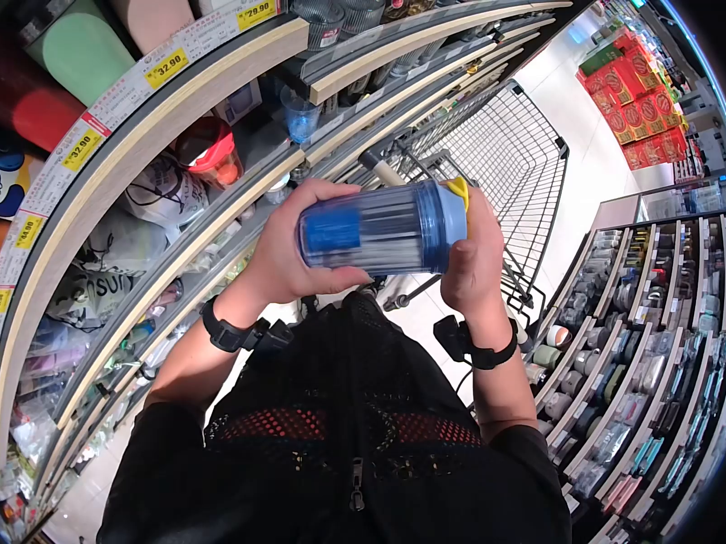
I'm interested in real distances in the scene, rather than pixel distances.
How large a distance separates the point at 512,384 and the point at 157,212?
0.53m

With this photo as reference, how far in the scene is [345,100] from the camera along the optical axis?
1.741 ft

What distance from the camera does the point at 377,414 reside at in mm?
227

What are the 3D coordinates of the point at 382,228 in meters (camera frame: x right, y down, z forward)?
(0.018, -0.040, 0.256)

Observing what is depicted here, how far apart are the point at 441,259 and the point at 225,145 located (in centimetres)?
30.4

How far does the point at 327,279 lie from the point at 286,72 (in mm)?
298

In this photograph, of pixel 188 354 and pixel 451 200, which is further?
pixel 188 354

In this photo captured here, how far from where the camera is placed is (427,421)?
0.23m

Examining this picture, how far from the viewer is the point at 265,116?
0.46 meters

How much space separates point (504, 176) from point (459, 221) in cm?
106.3

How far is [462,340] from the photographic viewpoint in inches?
13.02

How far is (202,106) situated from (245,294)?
0.587ft

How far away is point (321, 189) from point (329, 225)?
1.30 inches

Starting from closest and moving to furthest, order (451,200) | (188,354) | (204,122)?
(451,200)
(188,354)
(204,122)

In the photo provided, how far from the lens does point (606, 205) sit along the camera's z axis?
1672 millimetres

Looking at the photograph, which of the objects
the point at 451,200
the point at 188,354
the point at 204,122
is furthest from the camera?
the point at 204,122

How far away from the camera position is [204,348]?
26.7 centimetres

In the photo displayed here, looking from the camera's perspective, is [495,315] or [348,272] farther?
[495,315]

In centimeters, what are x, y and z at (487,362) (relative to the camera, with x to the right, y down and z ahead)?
(15.0, 10.7, 29.9)

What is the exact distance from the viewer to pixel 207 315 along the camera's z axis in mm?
269

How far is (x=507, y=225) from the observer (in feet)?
3.12

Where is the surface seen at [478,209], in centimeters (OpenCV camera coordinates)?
(10.7, -5.7, 23.9)
